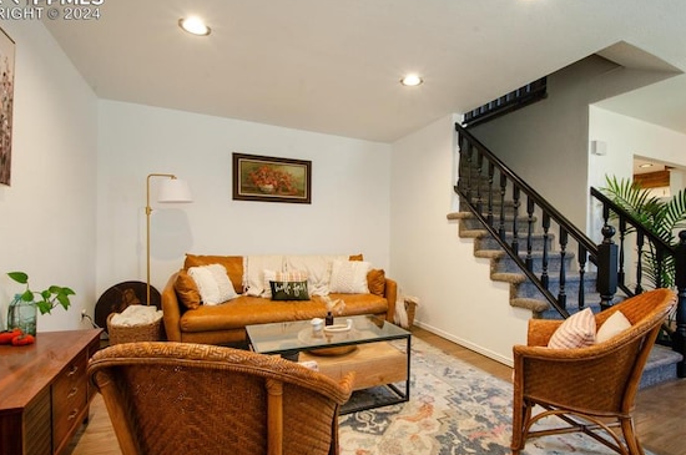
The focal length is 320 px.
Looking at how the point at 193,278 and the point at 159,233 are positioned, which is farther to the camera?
the point at 159,233

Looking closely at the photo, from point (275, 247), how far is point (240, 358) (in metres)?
3.33

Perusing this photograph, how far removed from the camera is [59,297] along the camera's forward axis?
1.74m

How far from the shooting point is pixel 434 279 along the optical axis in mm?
3691

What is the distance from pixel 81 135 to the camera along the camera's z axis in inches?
113

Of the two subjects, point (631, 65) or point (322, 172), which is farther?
point (322, 172)

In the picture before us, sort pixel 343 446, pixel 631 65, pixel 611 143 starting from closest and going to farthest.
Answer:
pixel 343 446, pixel 631 65, pixel 611 143

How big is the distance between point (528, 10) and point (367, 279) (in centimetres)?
258

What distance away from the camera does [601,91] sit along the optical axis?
10.3 ft

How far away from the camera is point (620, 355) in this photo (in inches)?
51.6

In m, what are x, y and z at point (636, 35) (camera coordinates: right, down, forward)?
(1.94, -1.26, 2.17)

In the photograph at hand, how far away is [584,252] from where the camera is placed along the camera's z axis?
256cm

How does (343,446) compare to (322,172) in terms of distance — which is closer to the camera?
(343,446)

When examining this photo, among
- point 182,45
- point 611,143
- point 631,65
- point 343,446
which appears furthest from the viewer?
point 611,143

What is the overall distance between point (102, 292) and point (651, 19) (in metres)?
4.87

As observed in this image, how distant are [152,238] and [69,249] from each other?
0.96m

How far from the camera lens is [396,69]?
263 centimetres

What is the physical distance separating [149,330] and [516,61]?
3597 millimetres

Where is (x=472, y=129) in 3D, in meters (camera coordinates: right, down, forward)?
(1.95, -1.47, 4.92)

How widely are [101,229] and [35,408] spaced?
2.60 m

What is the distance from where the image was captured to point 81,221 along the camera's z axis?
9.30 feet

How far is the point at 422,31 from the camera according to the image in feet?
7.03

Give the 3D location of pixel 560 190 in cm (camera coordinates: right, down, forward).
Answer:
(238, -40, 353)
